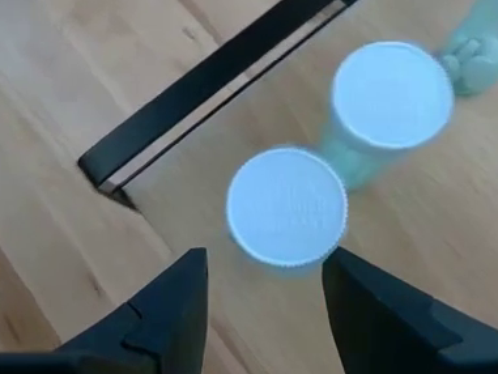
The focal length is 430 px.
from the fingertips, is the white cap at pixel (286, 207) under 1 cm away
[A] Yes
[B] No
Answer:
[B]
